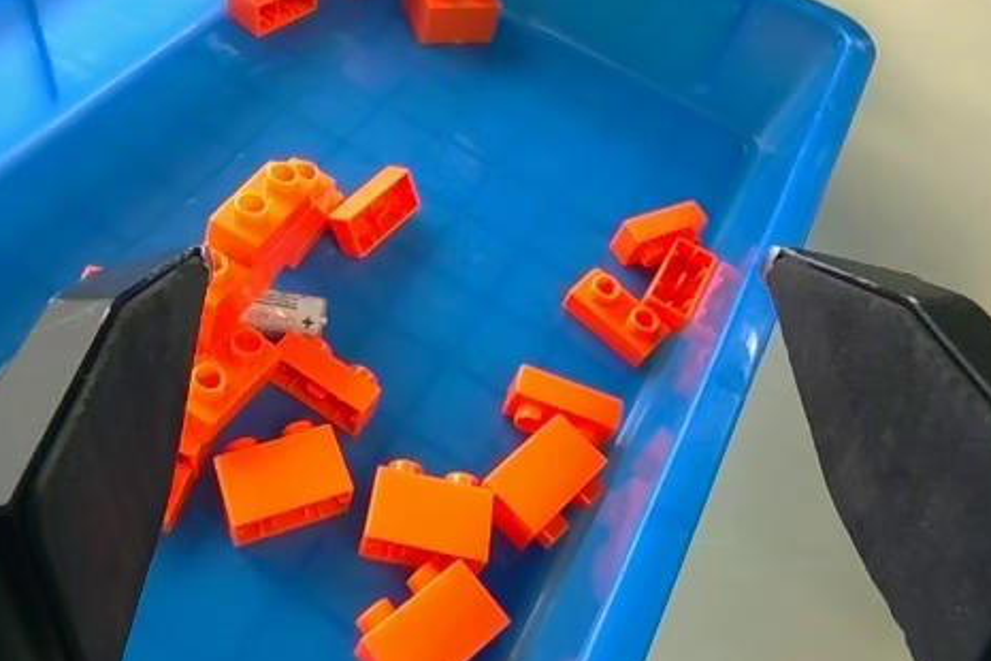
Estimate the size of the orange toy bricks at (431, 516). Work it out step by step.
Physical size ≈ 2.9 cm
Opposite edges: (369, 507), (491, 525)
Apparent size = sqrt((491 - 369)^2 + (525 - 507)^2) = 123 px
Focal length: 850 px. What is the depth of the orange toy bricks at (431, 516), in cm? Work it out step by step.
Depth = focal length * physical size / apparent size = 850 * 2.9 / 123 = 20.0 cm
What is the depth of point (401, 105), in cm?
29.5
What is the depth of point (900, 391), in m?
0.07
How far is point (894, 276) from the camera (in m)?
0.08
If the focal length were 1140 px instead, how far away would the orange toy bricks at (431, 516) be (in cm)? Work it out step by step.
Depth = focal length * physical size / apparent size = 1140 * 2.9 / 123 = 26.9 cm
